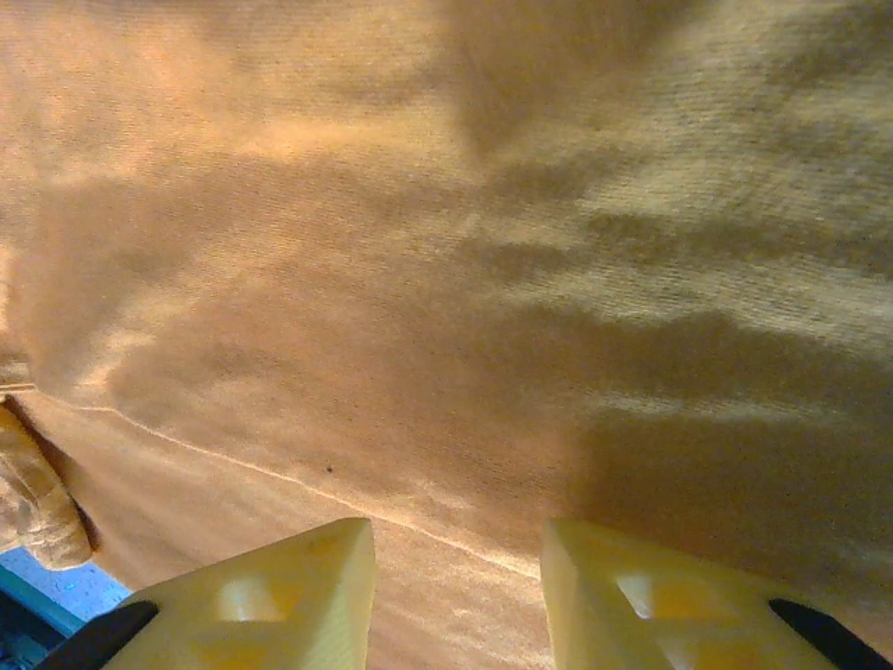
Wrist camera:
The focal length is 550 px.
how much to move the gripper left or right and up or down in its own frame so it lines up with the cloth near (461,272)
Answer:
It's 1 mm to the right and 42 mm up in the gripper's frame.
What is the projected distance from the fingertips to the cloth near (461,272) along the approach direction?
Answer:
19 mm from the fingertips.
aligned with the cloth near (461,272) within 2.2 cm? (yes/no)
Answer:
no
